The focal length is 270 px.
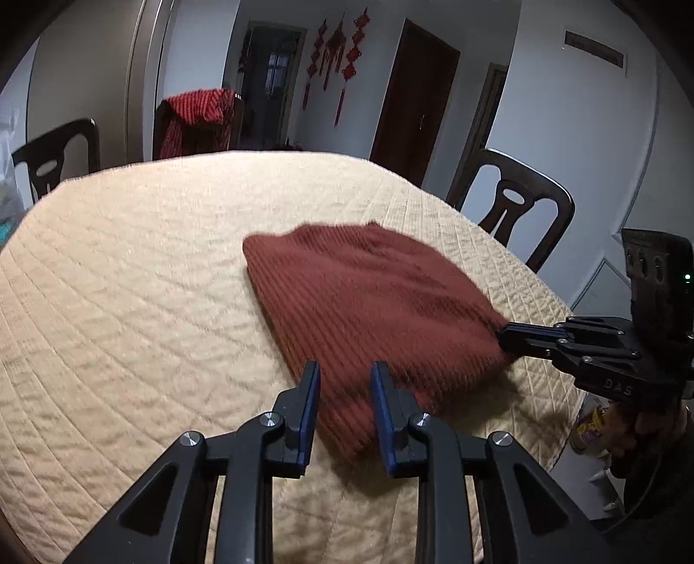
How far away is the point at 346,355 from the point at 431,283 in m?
0.10

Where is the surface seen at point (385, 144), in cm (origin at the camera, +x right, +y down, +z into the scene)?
(40.0, -146.1, 221.1)

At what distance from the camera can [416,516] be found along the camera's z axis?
4.15 inches

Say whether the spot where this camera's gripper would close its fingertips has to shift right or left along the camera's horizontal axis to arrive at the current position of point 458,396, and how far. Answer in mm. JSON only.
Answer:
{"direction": "right", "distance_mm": 69}

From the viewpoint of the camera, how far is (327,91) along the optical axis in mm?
2192

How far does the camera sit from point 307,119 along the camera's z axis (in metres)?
2.59

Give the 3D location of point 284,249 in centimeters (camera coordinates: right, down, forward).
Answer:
(-4.7, -4.0, 21.0)

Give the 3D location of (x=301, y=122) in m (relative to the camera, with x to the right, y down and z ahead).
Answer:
(-0.502, -2.133, 2.700)

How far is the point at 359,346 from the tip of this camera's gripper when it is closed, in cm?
1.7

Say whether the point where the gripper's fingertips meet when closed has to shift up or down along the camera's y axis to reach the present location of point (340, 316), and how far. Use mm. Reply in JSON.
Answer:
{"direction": "up", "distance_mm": 24}

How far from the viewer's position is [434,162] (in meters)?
2.55

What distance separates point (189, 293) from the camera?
194 mm

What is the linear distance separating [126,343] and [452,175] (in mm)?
3034

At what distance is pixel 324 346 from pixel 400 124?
2.72 meters

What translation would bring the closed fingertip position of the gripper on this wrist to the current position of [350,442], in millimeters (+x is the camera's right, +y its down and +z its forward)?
(4, 33, -16)

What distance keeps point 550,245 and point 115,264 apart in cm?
83.3

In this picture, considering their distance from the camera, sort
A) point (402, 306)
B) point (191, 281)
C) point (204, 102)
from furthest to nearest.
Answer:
point (204, 102) → point (191, 281) → point (402, 306)

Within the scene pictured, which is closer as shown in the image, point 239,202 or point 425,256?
point 425,256

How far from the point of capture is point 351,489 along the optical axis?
0.12m

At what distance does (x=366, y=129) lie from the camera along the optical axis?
206.9 cm

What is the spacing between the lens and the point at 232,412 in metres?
0.14

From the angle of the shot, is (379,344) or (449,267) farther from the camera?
(449,267)

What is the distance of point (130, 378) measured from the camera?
12.7 cm

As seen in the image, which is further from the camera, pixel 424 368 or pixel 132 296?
pixel 132 296

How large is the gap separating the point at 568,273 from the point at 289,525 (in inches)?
57.61

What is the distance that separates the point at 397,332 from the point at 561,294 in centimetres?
139.0

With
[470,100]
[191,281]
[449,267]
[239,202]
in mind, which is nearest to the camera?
[191,281]
